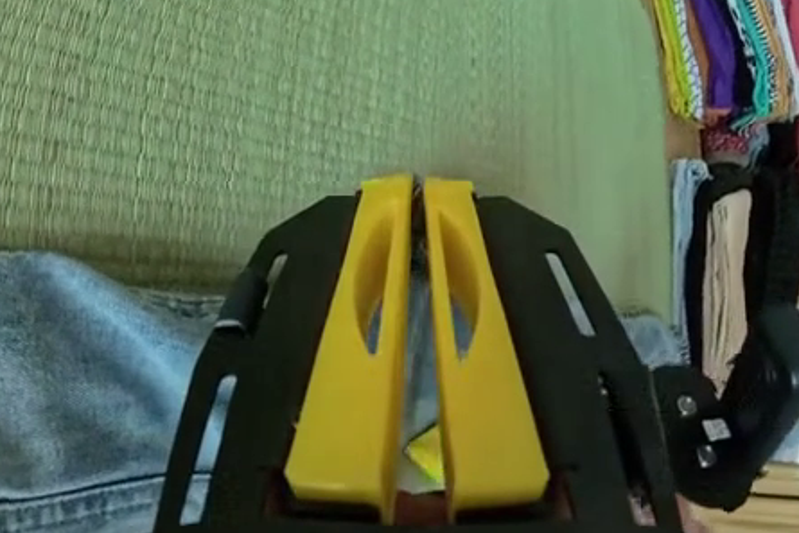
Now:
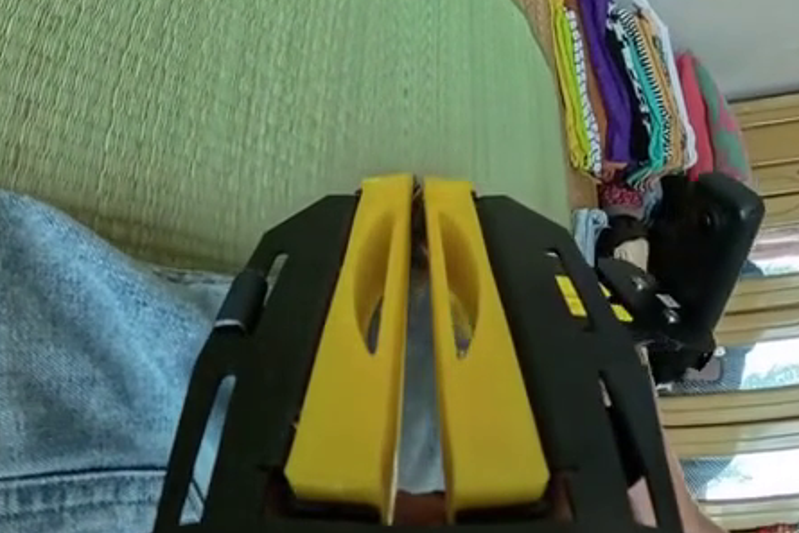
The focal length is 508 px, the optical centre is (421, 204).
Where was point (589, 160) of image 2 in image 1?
[691, 106]
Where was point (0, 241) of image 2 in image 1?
[31, 296]
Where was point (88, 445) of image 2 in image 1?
[126, 459]
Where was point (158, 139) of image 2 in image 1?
[192, 157]
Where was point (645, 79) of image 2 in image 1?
[749, 19]
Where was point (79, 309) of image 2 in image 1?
[108, 344]
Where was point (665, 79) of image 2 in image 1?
[770, 19]
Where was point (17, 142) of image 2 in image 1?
[48, 185]
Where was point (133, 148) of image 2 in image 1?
[166, 170]
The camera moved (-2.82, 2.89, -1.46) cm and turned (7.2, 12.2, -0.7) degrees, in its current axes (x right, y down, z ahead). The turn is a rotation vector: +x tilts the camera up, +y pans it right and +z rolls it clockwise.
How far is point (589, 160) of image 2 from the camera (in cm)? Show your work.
In image 1: (691, 106)
Lens distortion: too large to triangulate
Depth by eye ≈ 108.1 cm
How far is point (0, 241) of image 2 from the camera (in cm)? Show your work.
In image 1: (31, 296)
Lens distortion: too large to triangulate
Depth by eye ≈ 10.3 cm
